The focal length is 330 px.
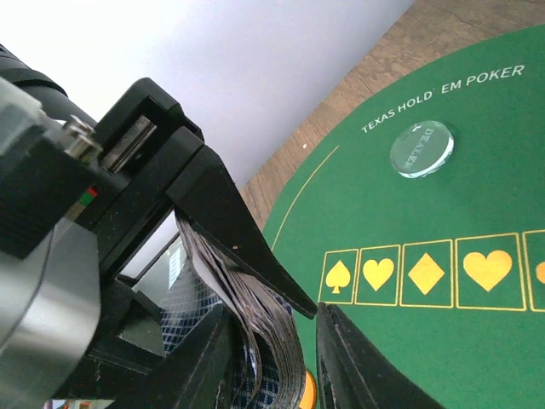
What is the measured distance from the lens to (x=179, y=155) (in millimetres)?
100

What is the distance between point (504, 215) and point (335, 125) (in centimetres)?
25.4

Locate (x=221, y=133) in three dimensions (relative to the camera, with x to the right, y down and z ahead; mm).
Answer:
(-87, -126, 589)

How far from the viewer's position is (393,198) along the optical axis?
1.091ft

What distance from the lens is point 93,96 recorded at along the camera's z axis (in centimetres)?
50.3

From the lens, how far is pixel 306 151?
484mm

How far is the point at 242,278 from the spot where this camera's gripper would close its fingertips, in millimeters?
19

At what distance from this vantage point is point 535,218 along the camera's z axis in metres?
0.234

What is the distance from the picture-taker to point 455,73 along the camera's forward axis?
0.342 m

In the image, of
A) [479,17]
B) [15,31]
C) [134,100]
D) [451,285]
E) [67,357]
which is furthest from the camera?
[15,31]

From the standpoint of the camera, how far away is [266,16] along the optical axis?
0.484m

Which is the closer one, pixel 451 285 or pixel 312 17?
pixel 451 285

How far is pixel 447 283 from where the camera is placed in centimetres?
25.9

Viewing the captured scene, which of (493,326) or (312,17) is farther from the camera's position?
(312,17)

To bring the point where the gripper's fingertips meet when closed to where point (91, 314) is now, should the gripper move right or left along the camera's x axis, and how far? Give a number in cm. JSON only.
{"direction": "left", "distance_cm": 2.8}

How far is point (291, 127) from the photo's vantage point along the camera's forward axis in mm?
610

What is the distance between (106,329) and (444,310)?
237 millimetres

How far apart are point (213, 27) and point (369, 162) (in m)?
0.303

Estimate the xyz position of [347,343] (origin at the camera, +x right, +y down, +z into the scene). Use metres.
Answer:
(0.016, 0.029, 0.070)

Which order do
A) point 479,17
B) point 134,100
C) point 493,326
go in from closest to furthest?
point 134,100, point 493,326, point 479,17

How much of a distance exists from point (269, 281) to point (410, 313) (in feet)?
0.656

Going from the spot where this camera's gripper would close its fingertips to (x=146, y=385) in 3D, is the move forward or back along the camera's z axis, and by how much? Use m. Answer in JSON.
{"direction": "back", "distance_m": 0.040}

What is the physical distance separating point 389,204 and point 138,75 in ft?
1.340

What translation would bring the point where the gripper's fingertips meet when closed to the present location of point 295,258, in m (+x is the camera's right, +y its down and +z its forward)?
(0.029, 0.031, 0.304)

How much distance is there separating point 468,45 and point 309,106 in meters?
0.282

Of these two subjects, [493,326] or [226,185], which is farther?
[493,326]

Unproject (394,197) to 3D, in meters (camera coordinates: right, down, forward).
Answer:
(0.124, -0.007, 0.332)
